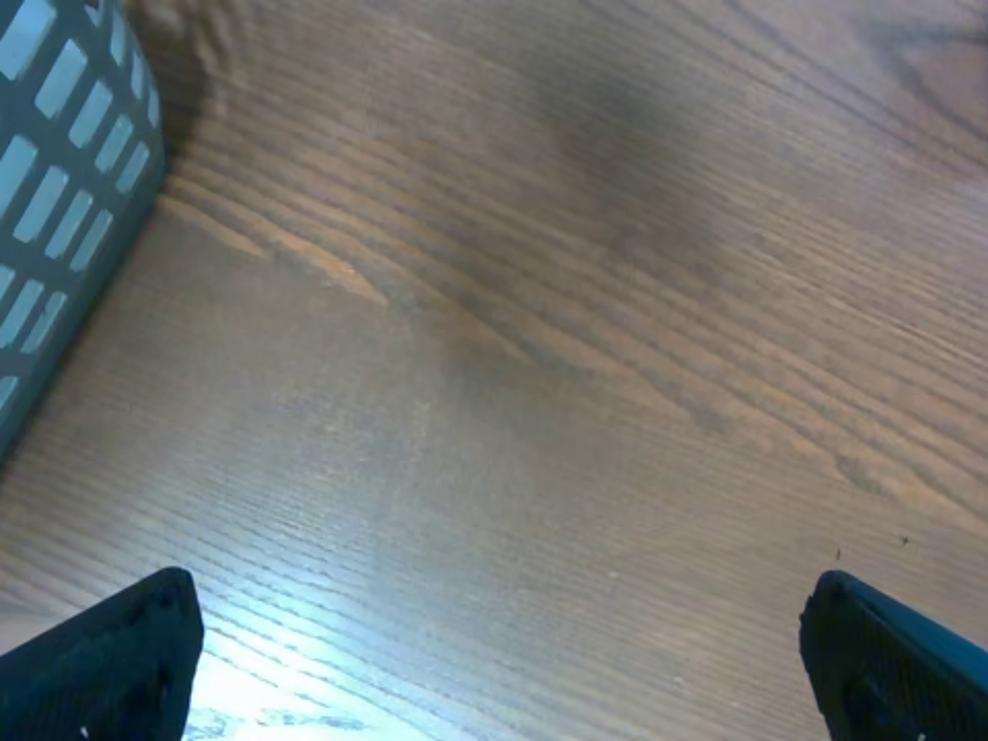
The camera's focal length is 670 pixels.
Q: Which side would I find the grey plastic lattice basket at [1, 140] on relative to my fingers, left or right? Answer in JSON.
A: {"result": "left"}
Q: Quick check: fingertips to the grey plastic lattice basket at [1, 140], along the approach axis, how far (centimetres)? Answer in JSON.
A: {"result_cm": 13.3}
